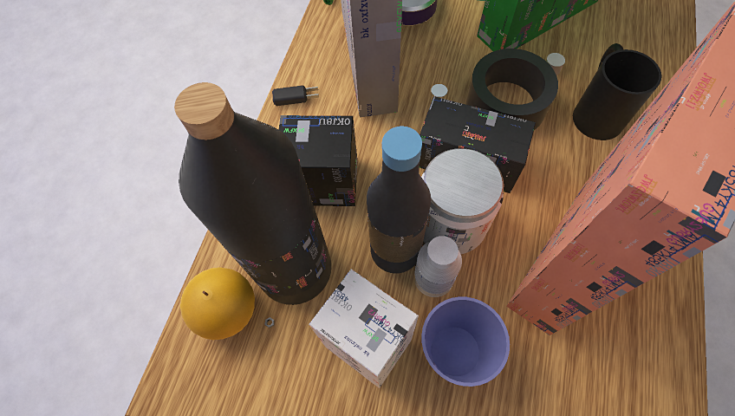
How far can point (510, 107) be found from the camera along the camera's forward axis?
0.581 m

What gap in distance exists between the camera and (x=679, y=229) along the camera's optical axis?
0.859ft

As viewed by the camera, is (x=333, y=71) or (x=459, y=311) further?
(x=333, y=71)

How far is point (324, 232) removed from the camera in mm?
569

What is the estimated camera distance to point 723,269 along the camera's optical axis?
4.080 ft

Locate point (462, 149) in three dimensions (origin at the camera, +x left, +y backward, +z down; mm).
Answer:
(-100, -490, -62)

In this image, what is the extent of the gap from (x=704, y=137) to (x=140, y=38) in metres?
1.820

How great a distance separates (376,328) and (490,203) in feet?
0.563

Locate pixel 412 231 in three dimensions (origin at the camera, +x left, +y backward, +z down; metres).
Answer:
(-0.042, -0.435, 0.022)

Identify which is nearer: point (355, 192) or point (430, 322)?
point (430, 322)

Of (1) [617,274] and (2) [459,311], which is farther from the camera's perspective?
(2) [459,311]

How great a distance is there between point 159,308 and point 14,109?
914 millimetres

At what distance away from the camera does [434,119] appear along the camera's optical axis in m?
0.547

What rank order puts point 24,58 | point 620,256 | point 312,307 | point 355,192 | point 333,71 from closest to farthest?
point 620,256, point 312,307, point 355,192, point 333,71, point 24,58

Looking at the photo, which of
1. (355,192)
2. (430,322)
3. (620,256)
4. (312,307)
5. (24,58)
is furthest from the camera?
(24,58)

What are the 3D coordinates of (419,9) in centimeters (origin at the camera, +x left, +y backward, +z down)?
(-7.7, -68.0, -29.1)

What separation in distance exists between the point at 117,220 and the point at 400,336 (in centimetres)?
124.2

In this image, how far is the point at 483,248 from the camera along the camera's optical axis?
55.4 cm

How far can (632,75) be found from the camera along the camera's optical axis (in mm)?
579

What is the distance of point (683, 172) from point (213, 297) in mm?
406

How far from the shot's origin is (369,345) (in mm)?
386

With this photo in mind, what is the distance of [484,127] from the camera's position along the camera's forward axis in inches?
21.25

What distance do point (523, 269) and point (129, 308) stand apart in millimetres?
1105
